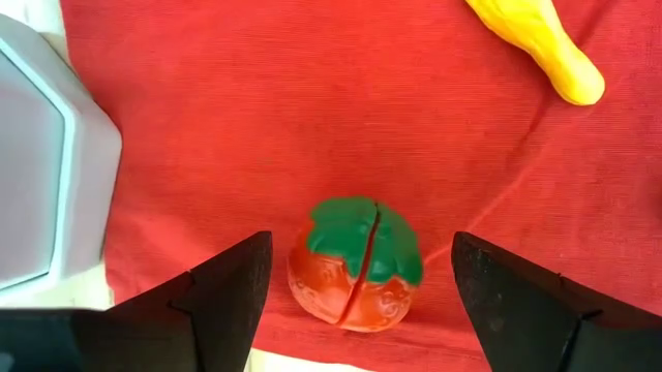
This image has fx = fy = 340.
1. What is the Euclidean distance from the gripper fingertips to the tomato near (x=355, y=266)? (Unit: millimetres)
22 millimetres
